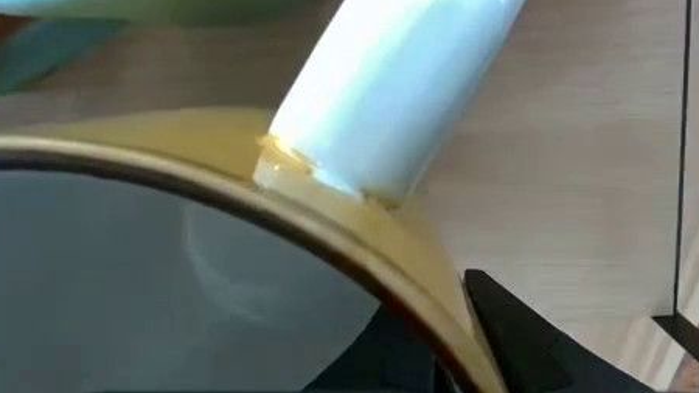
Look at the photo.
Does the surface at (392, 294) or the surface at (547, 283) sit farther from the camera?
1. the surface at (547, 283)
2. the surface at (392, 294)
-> 1.
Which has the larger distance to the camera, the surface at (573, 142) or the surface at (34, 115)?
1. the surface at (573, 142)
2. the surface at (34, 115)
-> 2.
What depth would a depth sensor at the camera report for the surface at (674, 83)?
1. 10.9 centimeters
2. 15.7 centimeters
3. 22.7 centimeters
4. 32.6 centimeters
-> 2.
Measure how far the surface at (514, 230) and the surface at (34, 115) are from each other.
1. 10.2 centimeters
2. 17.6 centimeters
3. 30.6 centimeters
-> 2.
